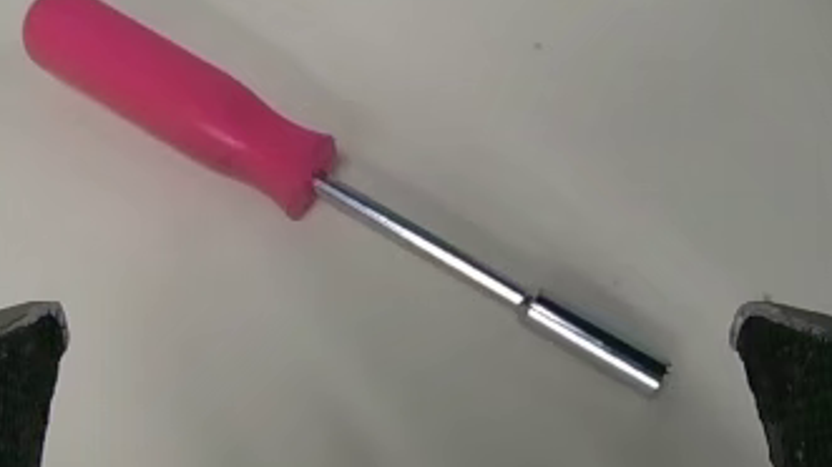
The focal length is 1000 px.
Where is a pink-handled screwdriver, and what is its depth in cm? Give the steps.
Location: (169, 91)
Edge pixels: (29, 10), (662, 381)
Size in pixels = sqrt((662 - 29)^2 + (381 - 10)^2) = 734 px
Real size ≈ 16.9 cm
Distance from the camera = focal length * real size / size in pixels = 1000 * 16.9 / 734 = 23.0 cm
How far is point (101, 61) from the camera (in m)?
0.236
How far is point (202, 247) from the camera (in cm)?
22.6
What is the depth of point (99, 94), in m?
0.240
